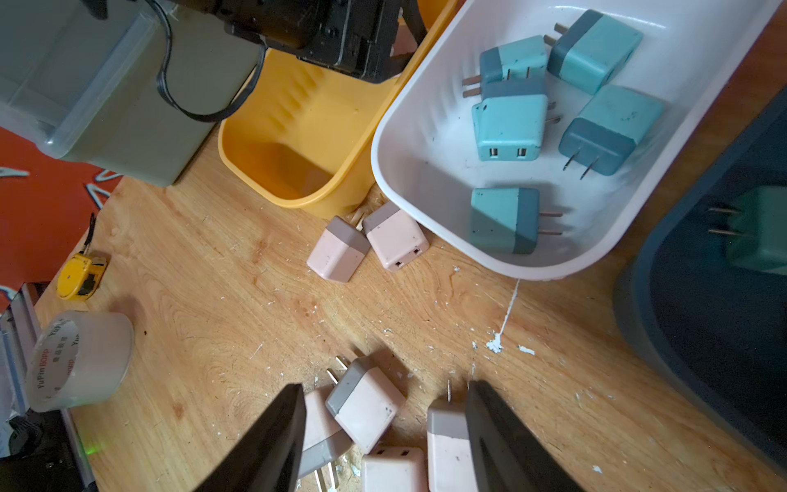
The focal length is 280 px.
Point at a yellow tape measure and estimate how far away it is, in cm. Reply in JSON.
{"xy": [80, 275], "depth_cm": 36.9}
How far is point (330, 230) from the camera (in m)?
0.228
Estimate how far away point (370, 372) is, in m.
0.206
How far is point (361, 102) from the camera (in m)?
0.305
